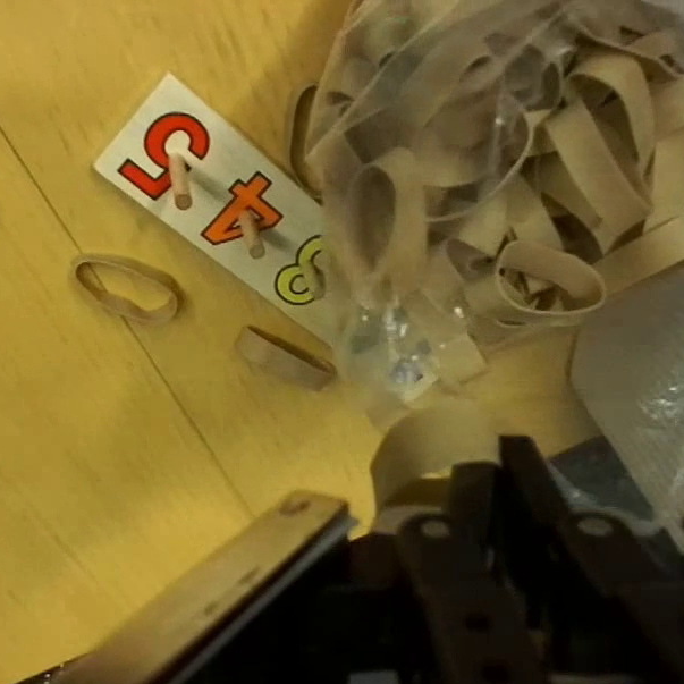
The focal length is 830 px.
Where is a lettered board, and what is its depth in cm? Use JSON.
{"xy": [242, 185], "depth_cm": 37.9}
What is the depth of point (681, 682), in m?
0.091
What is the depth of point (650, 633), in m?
0.099
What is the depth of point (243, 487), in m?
0.495
